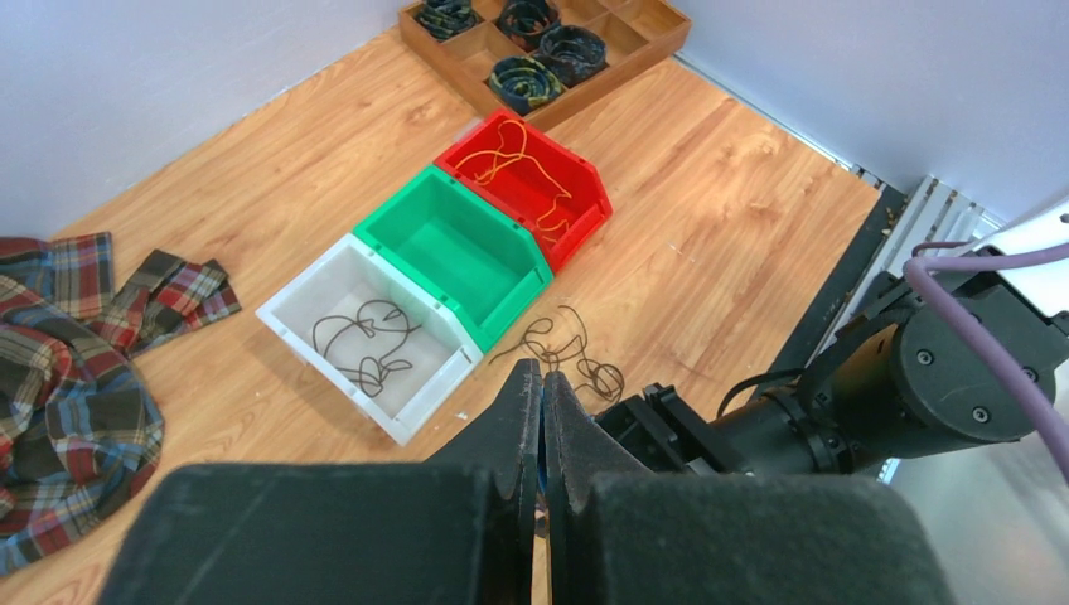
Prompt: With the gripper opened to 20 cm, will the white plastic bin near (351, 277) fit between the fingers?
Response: yes

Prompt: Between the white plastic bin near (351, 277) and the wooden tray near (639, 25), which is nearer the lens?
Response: the white plastic bin

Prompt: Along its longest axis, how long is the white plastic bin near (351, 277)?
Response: ~18.2 cm

